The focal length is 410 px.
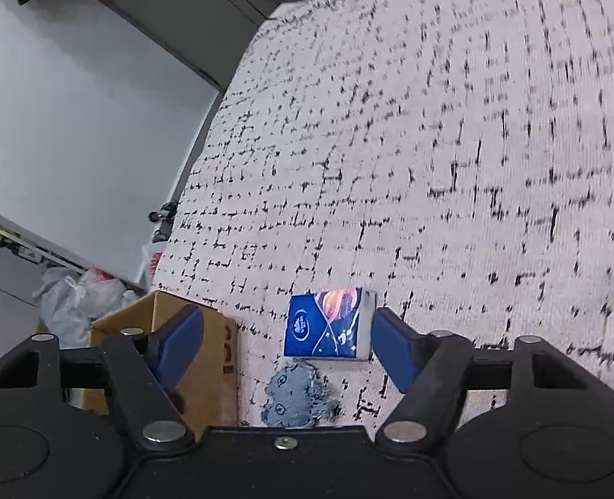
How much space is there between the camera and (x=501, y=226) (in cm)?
24.6

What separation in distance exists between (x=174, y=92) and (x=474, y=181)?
1.54 metres

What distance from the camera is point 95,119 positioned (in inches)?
51.09

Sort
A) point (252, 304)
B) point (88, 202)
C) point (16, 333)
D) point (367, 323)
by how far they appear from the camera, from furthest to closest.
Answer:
point (16, 333) → point (88, 202) → point (252, 304) → point (367, 323)

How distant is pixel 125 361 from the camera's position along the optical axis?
80 millimetres

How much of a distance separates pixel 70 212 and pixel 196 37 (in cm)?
81.5

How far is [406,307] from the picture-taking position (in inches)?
10.90

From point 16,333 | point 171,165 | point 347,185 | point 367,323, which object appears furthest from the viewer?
point 16,333

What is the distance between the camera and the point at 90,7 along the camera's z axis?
1219mm

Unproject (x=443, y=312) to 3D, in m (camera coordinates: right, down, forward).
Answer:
(0.088, 0.042, 0.254)

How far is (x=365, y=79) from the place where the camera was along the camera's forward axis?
40.8 centimetres

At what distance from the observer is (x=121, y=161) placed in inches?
54.63

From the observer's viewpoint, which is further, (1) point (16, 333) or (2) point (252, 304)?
(1) point (16, 333)

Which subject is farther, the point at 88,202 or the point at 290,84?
the point at 88,202

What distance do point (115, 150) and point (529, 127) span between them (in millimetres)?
1435

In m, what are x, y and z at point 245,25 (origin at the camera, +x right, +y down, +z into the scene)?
(-0.212, -0.788, 1.285)

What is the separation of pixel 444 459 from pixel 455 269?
0.22m

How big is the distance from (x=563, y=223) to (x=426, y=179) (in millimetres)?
117

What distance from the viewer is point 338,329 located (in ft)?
0.94

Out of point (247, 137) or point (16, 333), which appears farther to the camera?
point (16, 333)

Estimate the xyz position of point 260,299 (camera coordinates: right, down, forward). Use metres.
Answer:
(-0.044, 0.049, 0.395)

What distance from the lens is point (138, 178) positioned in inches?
56.85

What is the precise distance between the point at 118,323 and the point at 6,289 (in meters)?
2.25
